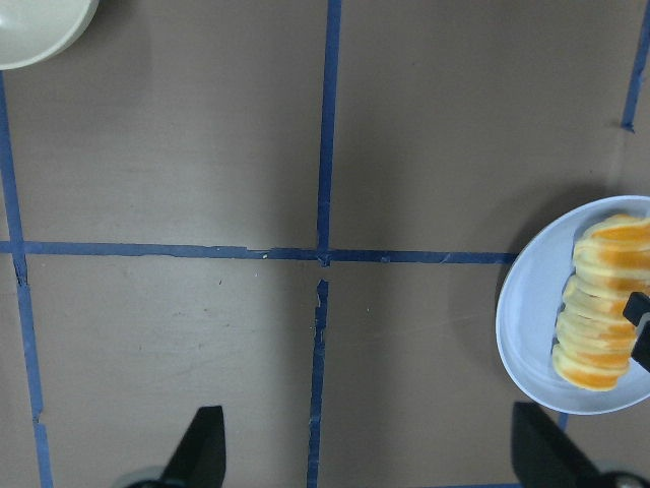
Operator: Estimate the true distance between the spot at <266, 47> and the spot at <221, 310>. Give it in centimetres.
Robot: 21 cm
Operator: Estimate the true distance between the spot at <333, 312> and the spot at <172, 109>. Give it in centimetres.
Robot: 21 cm
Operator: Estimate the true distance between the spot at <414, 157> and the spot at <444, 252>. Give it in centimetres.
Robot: 9 cm
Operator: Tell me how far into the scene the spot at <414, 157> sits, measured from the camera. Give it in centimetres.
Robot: 38 cm
